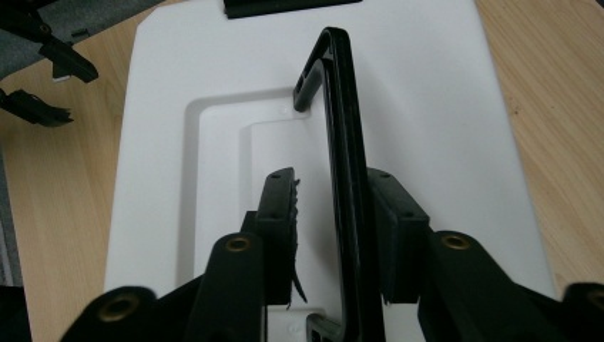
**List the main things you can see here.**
Gripper jaws, black handle, white object, wood-look surface

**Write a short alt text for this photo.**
Black gripper jaws sit on either side of a black handle on a white object.

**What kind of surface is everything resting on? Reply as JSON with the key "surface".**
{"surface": "light brown wood-look surface"}

**Between the spot at pixel (146, 36) and the spot at pixel (373, 230), which is nearer the lens? Reply in plain English.**
The spot at pixel (373, 230) is the nearer one.

**So is the spot at pixel (549, 66) further from the camera than 100 millimeters, would you say? Write 1 for yes and 0 for no.**
1

**Calculate the distance from the handle @ (345, 185) to the spot at pixel (124, 70). Report lengths in millimetres. Reply in plain English.**
The distance is about 346 millimeters.

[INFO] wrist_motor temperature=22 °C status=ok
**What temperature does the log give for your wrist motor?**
The log gives the wrist motor temperature as 22 °C.

**Let me check the distance from the spot at pixel (571, 141) to the spot at pixel (549, 66). Report lengths in millimetres. Reply in plain English.**
Straight line: 74 millimeters.

